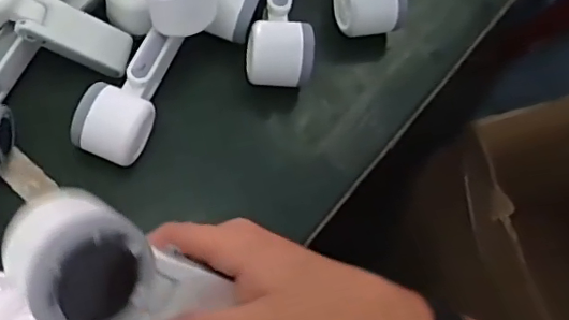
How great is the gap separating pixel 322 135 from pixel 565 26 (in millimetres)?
588

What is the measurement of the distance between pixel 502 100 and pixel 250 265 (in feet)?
2.632

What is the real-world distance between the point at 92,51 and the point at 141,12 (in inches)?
2.17

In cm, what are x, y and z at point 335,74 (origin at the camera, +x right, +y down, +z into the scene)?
(4.7, -8.2, 58.4)

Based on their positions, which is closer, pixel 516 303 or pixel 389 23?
pixel 389 23

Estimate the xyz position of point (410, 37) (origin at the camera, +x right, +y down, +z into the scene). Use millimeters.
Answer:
(125, -124, 624)

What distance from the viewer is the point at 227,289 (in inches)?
12.94

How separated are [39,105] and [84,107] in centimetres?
7.0

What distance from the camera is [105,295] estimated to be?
267mm

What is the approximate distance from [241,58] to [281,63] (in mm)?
52

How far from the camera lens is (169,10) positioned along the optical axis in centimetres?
49.5

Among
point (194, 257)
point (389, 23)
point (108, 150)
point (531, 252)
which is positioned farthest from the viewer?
point (531, 252)

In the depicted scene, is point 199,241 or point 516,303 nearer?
point 199,241

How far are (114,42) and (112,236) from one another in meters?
0.307

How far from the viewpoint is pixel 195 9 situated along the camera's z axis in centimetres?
50.6

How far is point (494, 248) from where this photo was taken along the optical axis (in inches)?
29.38

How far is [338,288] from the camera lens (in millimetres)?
352

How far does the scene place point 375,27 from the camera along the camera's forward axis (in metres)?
0.579

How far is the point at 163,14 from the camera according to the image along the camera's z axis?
0.499 m

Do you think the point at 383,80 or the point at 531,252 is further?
the point at 531,252

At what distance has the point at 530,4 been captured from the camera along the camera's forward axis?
893 millimetres

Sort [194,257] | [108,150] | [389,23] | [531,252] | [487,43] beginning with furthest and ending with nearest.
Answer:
[531,252]
[487,43]
[389,23]
[108,150]
[194,257]

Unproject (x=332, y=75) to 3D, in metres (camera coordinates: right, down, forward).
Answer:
(0.044, -0.081, 0.583)
